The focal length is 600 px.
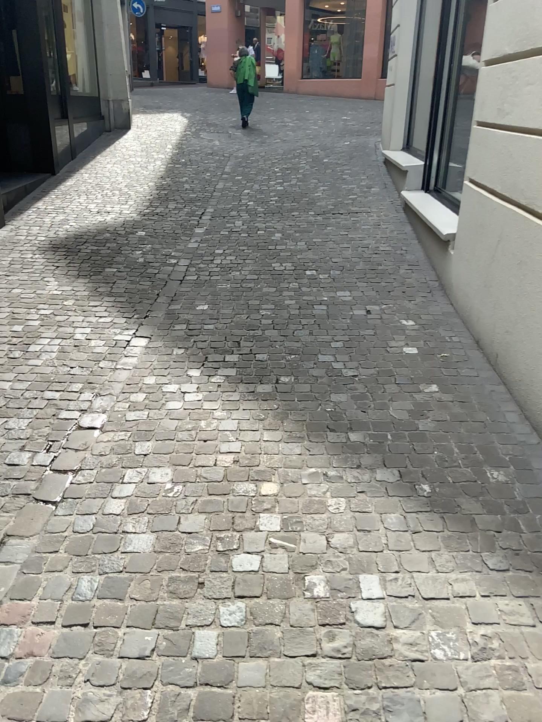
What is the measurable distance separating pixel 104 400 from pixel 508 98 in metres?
2.73

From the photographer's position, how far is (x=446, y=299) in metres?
4.47

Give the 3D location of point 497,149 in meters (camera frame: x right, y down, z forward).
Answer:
(1.30, -1.17, 3.44)

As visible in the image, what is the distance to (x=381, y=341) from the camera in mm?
3844

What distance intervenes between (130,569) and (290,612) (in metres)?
0.57

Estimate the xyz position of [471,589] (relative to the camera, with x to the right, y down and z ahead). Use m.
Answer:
(0.65, 0.76, 1.94)

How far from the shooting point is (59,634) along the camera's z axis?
1.80 meters

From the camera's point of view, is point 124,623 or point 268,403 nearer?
point 124,623

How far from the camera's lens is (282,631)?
5.90 ft

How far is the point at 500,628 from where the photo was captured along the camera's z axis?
1.80m

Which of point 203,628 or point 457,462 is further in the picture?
point 457,462

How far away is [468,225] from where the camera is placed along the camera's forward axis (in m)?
3.95

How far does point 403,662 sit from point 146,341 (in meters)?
2.63

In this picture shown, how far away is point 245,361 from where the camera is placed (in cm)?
359

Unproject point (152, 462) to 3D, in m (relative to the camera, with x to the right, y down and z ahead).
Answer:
(-0.51, 0.48, 2.62)

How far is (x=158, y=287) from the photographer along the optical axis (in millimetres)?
4762

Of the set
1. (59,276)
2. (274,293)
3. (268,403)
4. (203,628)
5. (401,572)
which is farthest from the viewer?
(59,276)

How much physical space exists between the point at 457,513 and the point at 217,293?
282cm

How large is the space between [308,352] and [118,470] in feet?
4.98

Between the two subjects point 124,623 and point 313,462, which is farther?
point 313,462

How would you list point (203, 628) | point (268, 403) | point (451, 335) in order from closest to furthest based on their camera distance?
point (203, 628), point (268, 403), point (451, 335)

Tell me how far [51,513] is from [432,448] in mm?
1638

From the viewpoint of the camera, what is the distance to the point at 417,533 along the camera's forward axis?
7.21 feet
